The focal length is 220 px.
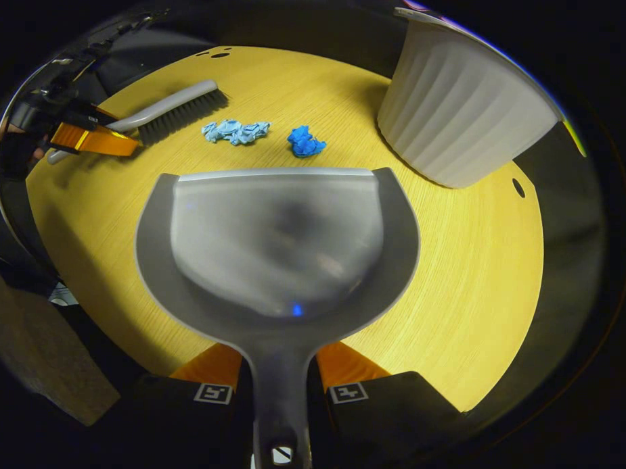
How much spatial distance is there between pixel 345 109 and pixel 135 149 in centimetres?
32.6

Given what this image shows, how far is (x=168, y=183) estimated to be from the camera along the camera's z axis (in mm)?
154

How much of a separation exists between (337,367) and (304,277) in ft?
0.28

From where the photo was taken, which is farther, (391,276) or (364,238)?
(364,238)

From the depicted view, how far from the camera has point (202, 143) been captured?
227 millimetres

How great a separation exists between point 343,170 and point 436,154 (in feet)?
0.45

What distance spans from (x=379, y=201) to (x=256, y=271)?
12.2 cm

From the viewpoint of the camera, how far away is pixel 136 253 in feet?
0.35

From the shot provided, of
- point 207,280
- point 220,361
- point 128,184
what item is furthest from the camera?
point 128,184

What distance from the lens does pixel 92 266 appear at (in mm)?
150

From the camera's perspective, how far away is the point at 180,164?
0.21 metres

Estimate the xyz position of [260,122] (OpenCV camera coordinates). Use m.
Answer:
(-0.057, -0.156, 0.227)

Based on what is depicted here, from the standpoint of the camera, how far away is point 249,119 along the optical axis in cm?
25.1

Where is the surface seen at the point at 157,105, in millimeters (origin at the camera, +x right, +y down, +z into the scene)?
(-197, -204, 184)

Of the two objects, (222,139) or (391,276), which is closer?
(391,276)

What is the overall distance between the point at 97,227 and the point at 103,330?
14.5 centimetres

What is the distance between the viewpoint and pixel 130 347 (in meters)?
0.13

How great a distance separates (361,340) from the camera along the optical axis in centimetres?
18.2

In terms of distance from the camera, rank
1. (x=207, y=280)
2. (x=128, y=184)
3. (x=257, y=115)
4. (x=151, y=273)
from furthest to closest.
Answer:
(x=257, y=115)
(x=128, y=184)
(x=207, y=280)
(x=151, y=273)

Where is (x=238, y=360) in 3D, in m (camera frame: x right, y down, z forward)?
(-0.036, 0.077, 0.092)

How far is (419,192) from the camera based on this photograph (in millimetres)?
250

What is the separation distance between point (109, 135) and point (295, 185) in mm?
246

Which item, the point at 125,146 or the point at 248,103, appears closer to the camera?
the point at 125,146
